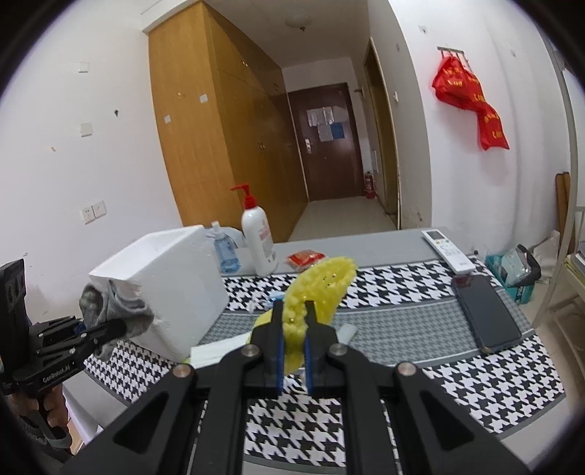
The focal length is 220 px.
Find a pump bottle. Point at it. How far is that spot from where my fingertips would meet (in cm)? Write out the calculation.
Where the fingertips would meet: at (294, 310), depth ≈ 12.9 cm
Pump bottle: at (258, 238), depth ≈ 45.2 cm
Ahead = object depth − fingertip depth = 45.2 − 12.9 = 32.3 cm
Right of the fingertips ≈ -7.1 cm
Down from the fingertips ≈ -5.8 cm
Straight-line distance = √(ahead² + right² + down²) = √(32.3² + (-7.1)² + (-5.8)²) = 33.6 cm
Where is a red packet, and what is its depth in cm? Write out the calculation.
Pixel: (305, 259)
Edges: (291, 266), (315, 251)
Apparent size = √((315 − 291)² + (266 − 251)²) = 28 px
Real size ≈ 6.2 cm
Depth = focal length × real size ÷ apparent size = 220 × 6.2 ÷ 28 = 48.7 cm
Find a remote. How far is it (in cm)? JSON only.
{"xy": [447, 251], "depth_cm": 38.1}
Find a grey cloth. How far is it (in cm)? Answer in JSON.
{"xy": [109, 305], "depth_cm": 15.5}
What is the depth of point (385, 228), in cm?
242.3
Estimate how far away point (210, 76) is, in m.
1.140
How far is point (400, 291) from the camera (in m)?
0.346
